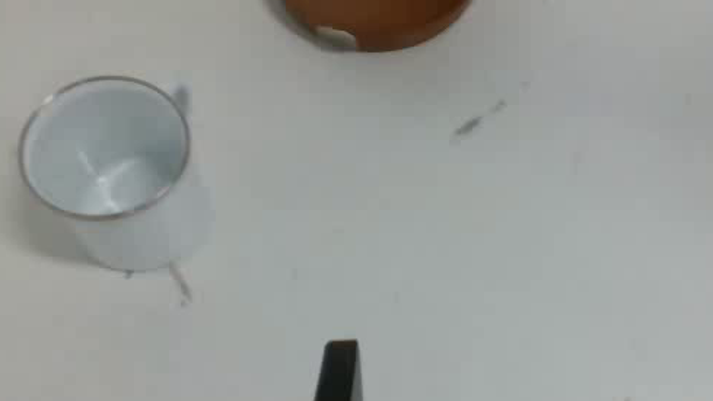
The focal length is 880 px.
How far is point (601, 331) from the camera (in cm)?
49.3
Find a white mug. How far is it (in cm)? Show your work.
Pixel: (105, 146)
Endpoints: (92, 77), (132, 270)
Span in the image = √((132 − 92)² + (270 − 77)²) = 197 px
Real span ≈ 10.5 cm
Distance = focal length × real span ÷ span in the image = 880 × 10.5 ÷ 197 = 46.9 cm
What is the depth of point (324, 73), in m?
0.56
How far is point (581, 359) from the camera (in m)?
0.49
